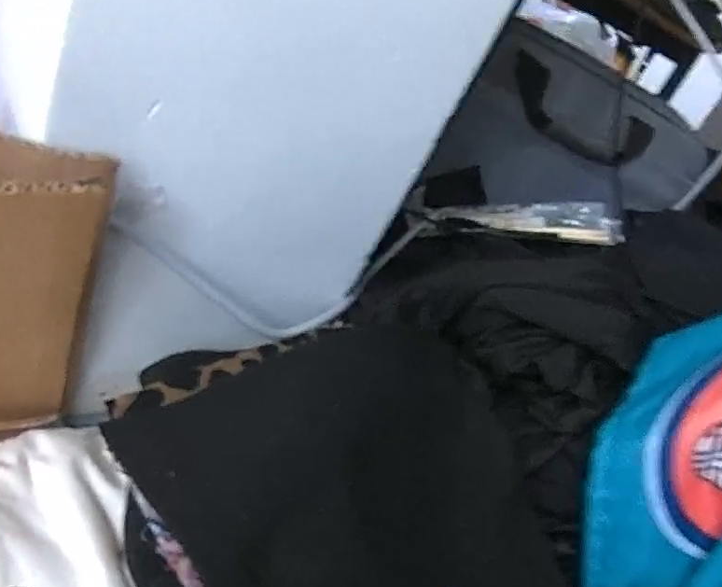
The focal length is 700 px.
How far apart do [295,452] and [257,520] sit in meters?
0.046

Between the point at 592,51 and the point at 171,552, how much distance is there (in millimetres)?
649

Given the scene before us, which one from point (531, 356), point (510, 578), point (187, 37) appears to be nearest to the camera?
point (187, 37)

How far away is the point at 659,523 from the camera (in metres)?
0.390

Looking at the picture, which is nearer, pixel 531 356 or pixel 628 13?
pixel 531 356

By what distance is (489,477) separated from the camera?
0.398 m

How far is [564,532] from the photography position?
43.0 cm

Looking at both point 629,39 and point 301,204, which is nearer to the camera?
point 301,204

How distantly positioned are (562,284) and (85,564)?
1.180ft

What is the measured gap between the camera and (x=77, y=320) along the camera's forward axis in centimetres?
34.7

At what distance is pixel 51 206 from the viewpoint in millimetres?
274

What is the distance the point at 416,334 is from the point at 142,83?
0.245 m

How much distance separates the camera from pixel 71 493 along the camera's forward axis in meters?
0.362

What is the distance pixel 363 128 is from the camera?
391 mm

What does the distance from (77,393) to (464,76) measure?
0.314 meters

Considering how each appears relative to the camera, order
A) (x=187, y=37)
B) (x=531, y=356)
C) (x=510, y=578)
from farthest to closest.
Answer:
1. (x=531, y=356)
2. (x=510, y=578)
3. (x=187, y=37)

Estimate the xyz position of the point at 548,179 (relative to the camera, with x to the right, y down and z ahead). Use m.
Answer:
(0.194, -0.121, 0.695)

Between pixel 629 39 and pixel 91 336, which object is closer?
pixel 91 336

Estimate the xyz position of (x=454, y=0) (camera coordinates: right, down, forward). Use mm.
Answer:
(54, -158, 349)

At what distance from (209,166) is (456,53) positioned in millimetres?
153

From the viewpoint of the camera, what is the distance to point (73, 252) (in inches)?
11.78

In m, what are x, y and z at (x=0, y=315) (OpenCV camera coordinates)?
(-0.176, 0.006, 0.311)

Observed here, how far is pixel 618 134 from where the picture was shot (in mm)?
695
